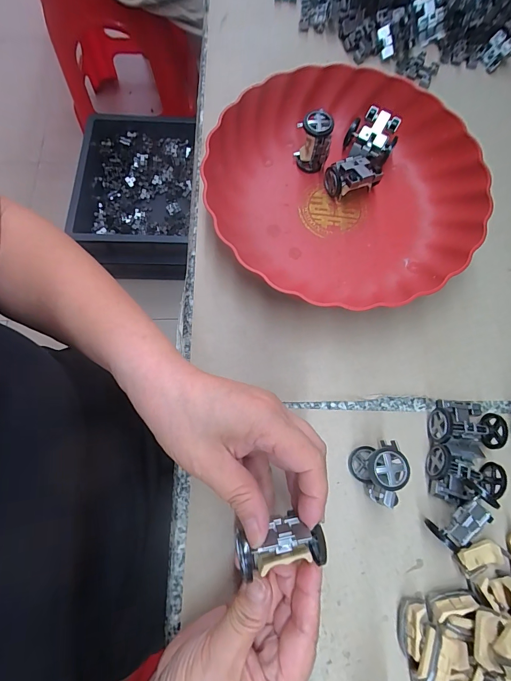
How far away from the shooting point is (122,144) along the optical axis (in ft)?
3.589

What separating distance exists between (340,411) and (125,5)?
121.6 cm

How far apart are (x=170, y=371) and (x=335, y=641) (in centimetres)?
22.7

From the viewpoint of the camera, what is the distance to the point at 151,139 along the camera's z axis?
1.087 m

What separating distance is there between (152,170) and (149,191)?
6.7cm

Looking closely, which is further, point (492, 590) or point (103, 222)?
point (103, 222)

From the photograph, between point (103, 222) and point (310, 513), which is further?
point (103, 222)

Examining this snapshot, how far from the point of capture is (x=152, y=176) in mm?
1115

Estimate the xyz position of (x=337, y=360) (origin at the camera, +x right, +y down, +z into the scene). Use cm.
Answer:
(7.1, 1.7, 30.0)

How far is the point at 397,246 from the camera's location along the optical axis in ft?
1.094

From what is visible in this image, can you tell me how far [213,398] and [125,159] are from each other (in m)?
1.175

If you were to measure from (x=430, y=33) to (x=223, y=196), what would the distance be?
13.86 inches

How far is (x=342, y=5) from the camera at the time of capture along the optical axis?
408 millimetres

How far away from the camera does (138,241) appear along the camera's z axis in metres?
0.931

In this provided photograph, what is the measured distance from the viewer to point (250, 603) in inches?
7.71

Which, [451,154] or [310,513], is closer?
[310,513]

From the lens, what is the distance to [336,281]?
0.319m

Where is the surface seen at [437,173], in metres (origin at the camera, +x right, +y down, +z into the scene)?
(0.181, -0.166, 0.340)

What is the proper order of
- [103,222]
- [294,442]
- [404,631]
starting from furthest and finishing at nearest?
[103,222] → [404,631] → [294,442]

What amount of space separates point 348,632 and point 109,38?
187.2cm

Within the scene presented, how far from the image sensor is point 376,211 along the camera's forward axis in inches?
13.73

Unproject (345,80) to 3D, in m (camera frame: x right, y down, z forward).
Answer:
(0.090, -0.261, 0.344)

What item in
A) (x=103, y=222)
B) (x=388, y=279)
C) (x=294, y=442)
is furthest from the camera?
(x=103, y=222)
